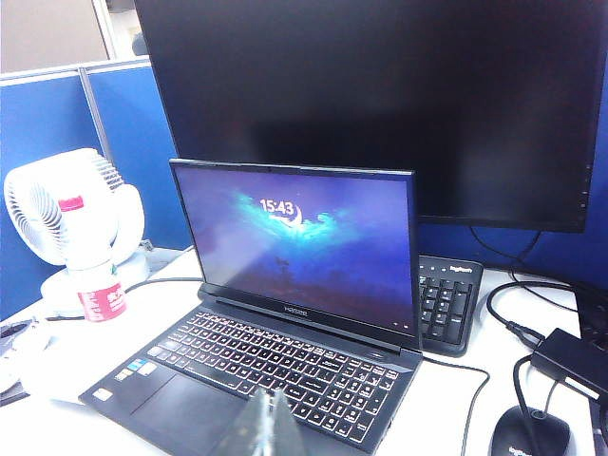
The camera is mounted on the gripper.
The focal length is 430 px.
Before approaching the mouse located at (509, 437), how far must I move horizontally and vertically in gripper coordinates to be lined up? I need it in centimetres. right 18.8, down 28.9
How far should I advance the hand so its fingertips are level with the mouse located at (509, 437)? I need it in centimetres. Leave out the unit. 17.9
